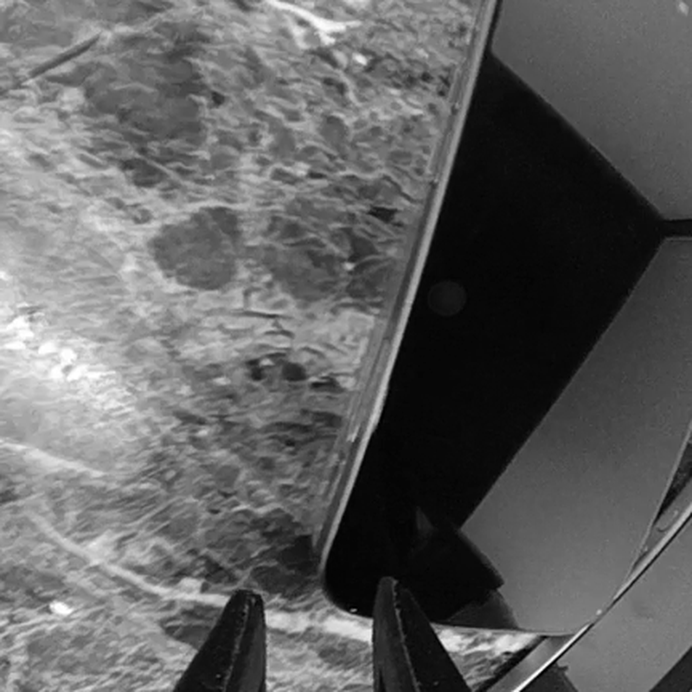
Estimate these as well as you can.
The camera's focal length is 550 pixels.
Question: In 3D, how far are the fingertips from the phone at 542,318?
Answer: Approximately 68 millimetres

